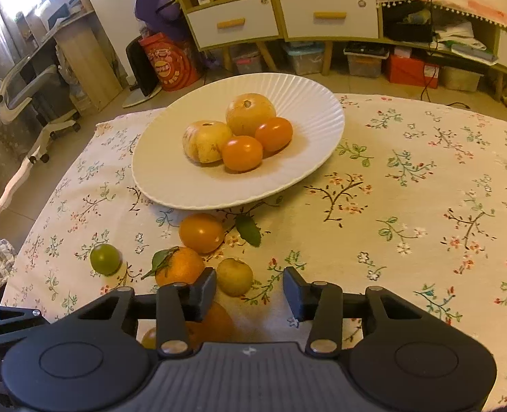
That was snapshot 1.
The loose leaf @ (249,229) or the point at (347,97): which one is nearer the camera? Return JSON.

{"value": "loose leaf @ (249,229)"}

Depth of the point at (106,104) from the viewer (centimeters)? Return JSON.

{"value_cm": 145.7}

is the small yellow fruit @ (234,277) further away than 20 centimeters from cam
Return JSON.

{"value": false}

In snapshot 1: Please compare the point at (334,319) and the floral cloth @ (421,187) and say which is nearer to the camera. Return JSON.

{"value": "point at (334,319)"}

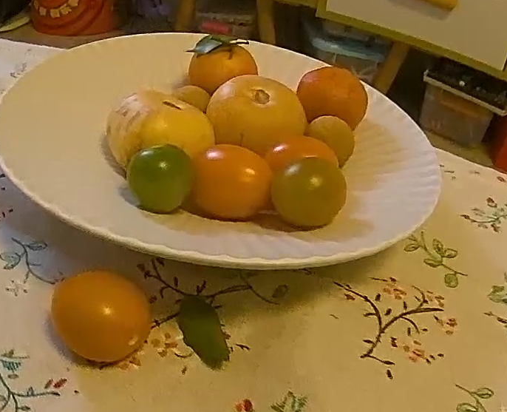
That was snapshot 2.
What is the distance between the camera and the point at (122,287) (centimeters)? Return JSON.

{"value_cm": 18.2}

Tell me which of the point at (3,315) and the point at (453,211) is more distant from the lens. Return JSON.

{"value": "point at (453,211)"}

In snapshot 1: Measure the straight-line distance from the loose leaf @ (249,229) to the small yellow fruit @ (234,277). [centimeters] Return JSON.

{"value_cm": 5.0}

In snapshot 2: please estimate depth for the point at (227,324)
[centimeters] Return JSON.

{"value_cm": 20.5}

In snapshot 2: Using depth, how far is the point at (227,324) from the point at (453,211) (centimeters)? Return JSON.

{"value_cm": 15.6}

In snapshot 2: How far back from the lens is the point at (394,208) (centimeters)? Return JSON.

{"value_cm": 23.0}

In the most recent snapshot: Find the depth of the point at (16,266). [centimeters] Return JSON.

{"value_cm": 21.4}

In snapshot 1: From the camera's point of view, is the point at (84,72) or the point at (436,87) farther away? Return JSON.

{"value": "point at (84,72)"}

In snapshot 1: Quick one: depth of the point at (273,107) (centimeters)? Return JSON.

{"value_cm": 23.7}

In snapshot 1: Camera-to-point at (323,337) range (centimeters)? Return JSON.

{"value_cm": 5.8}

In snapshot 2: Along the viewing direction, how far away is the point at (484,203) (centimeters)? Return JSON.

{"value_cm": 30.8}

